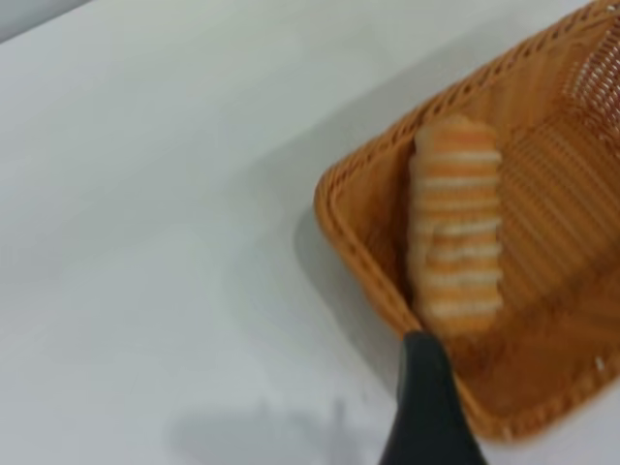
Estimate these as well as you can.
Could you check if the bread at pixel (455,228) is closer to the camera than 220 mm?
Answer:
no
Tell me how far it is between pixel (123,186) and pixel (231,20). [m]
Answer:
0.172 m
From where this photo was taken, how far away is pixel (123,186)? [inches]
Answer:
17.9 in
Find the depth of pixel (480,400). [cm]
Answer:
38.4 cm
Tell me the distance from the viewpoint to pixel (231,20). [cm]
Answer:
50.8 cm
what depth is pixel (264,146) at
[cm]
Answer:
47.6 cm
